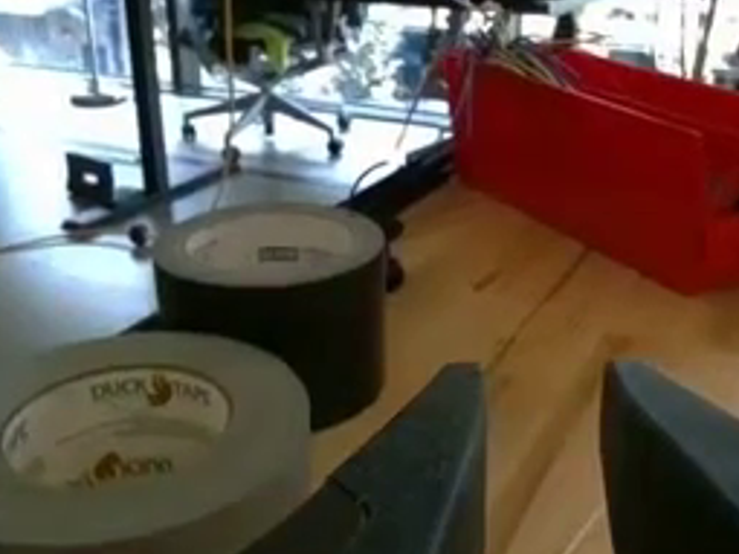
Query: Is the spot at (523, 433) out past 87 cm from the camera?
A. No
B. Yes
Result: A.
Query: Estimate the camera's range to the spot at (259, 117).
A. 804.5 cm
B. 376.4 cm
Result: B.
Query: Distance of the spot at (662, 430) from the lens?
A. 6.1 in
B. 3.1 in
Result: B.
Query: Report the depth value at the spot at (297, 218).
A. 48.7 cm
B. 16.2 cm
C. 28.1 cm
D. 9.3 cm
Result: A.
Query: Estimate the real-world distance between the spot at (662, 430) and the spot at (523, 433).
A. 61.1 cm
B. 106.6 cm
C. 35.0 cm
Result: C.
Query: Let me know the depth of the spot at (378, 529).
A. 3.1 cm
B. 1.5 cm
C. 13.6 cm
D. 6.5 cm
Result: D.
